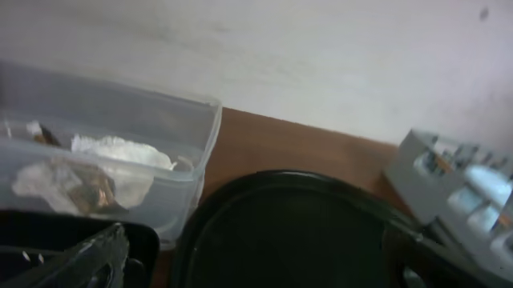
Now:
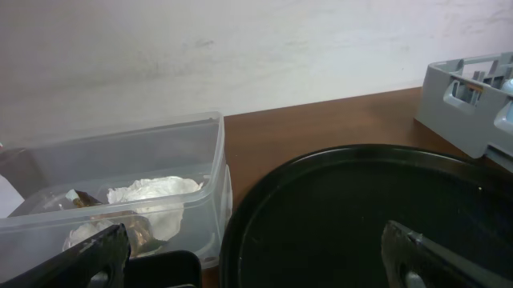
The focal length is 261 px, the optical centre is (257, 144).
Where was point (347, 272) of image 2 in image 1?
out of view
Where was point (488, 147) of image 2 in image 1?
[435, 217]
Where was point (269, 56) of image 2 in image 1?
[277, 65]
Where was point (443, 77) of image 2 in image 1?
[419, 145]
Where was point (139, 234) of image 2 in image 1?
[103, 194]
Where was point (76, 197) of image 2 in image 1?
[38, 131]
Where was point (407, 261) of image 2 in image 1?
on the gripper
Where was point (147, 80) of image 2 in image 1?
[151, 40]
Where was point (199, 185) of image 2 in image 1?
[172, 163]
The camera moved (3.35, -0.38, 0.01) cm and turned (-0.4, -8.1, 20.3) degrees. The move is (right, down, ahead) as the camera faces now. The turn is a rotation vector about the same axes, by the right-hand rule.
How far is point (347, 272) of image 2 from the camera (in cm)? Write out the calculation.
In image 1: out of view, so can't triangulate
Depth by eye ≈ 25.3 cm
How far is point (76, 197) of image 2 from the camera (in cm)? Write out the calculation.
In image 1: (38, 131)
Lens distortion: small
Without the rotation = (38, 131) rotated by (0.4, 8.1, -20.3) degrees = (102, 194)
Shift in x = 102 - 76 = 26 px
Pixels from centre = 102 - 257 = -155 px
Depth = (focal length × move right - pixels from centre × move ahead) / shift = (261 × 3.35 - (-155) × 0.01) / 26 = (874.35 - (-1.55)) / 26 = 875.9 / 26 = 33.7 cm
